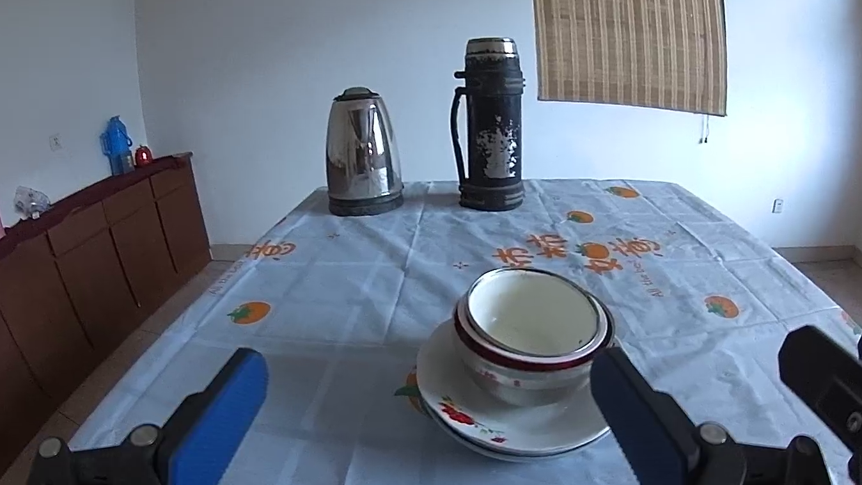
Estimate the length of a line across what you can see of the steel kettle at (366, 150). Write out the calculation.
Real span ≈ 14.6 cm
Opposite edges: (325, 155), (396, 147)
Span in the image = √((396 - 325)² + (155 - 147)²) = 71 px
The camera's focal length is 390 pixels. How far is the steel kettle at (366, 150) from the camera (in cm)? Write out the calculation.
Distance from the camera = focal length × real span / span in the image = 390 × 14.6 / 71 = 80.2 cm
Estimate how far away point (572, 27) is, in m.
1.71
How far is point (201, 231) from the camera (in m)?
2.36
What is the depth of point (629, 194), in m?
0.83
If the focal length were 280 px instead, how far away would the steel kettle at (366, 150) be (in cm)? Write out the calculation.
Distance from the camera = focal length × real span / span in the image = 280 × 14.6 / 71 = 57.6 cm
